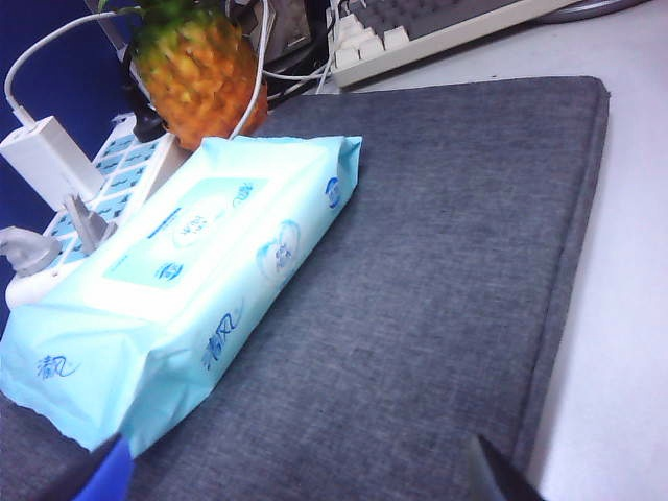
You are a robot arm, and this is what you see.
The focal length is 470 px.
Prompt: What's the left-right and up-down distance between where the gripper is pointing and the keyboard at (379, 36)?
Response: 1.6 inches right and 1.6 inches up in the gripper frame.

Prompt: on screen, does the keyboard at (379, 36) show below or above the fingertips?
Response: In the image, the keyboard at (379, 36) is above the fingertips.

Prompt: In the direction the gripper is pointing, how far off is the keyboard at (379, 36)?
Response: Around 16.9 inches to go.

